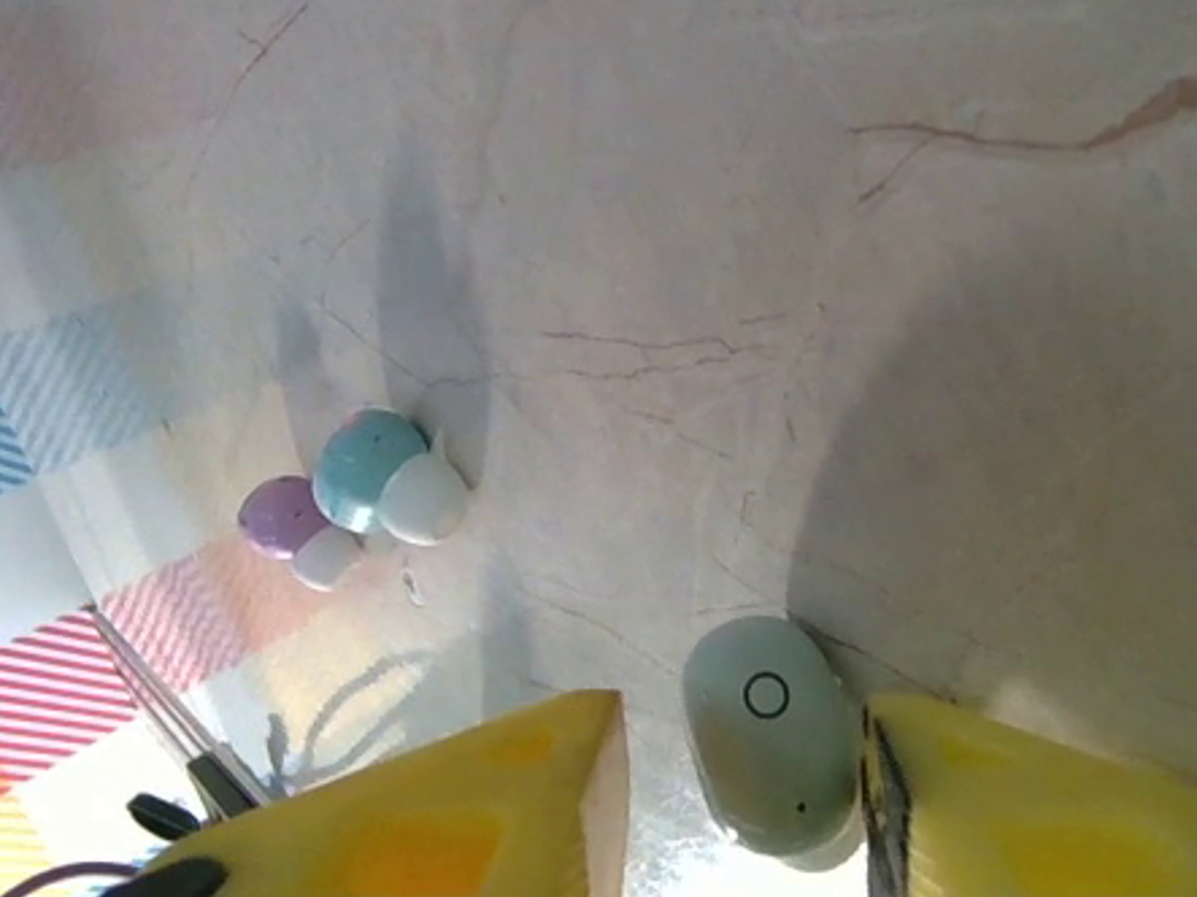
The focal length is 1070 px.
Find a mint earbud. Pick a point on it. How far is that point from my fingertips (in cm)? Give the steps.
Where the fingertips would meet: pixel (744, 747), depth ≈ 9.3 cm
Mint earbud: pixel (771, 736), depth ≈ 9.1 cm
Ahead = object depth − fingertip depth = 9.1 − 9.3 = -0.2 cm
Right of the fingertips ≈ 0.2 cm
Down from the fingertips ≈ -0.2 cm
Total distance = √(ahead² + right² + down²) = √((-0.2)² + 0.2² + (-0.2)²) = 0.3 cm
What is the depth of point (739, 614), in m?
0.112
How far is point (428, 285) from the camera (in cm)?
13.5
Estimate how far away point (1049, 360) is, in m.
0.072
